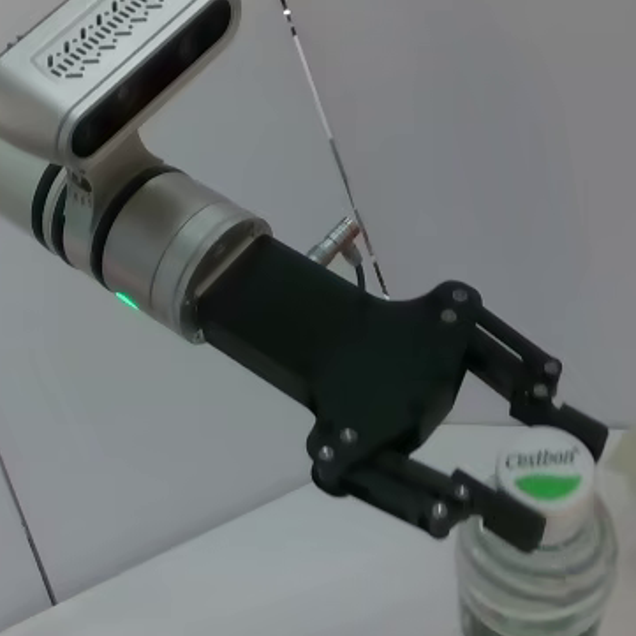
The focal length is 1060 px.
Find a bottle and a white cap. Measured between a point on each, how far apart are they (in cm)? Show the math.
Bottle: pixel (531, 606), depth ≈ 43.6 cm
White cap: pixel (547, 469), depth ≈ 41.5 cm
Gap in the image plane ≈ 5.9 cm
Depth gap = 43.6 - 41.5 = 2.1 cm
Straight-line distance = sqrt(gap in the image plane^2 + depth gap^2) = sqrt(5.9^2 + 2.1^2) = 6.3 cm
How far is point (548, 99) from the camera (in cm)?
77.2
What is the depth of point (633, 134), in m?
0.72
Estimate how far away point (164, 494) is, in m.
0.95
